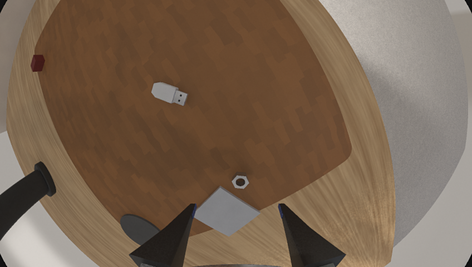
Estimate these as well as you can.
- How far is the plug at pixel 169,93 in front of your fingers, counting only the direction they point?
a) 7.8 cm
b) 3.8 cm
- b
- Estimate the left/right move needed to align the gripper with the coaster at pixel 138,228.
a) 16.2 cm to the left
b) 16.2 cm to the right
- a
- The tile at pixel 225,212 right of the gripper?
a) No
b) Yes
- a
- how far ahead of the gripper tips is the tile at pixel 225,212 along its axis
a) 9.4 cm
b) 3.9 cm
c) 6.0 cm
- b
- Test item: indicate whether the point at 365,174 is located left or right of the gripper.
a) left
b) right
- b
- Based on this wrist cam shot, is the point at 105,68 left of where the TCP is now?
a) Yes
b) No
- a
